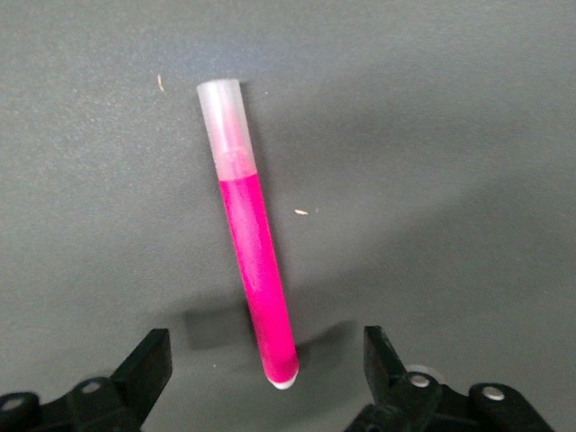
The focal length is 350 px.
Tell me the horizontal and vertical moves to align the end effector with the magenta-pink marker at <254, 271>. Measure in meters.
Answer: Left: 0.005m; up: 0.042m.
